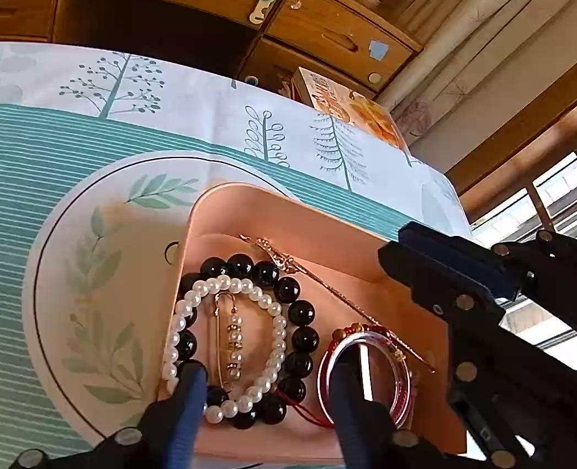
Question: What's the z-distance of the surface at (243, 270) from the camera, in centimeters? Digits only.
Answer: 18.0

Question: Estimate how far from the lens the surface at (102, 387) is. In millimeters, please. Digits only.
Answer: 125

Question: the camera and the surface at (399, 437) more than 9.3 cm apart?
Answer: no

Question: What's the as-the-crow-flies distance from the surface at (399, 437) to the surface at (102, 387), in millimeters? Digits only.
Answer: 127

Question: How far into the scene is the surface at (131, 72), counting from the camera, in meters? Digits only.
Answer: 0.247

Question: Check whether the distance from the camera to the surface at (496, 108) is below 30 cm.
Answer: no

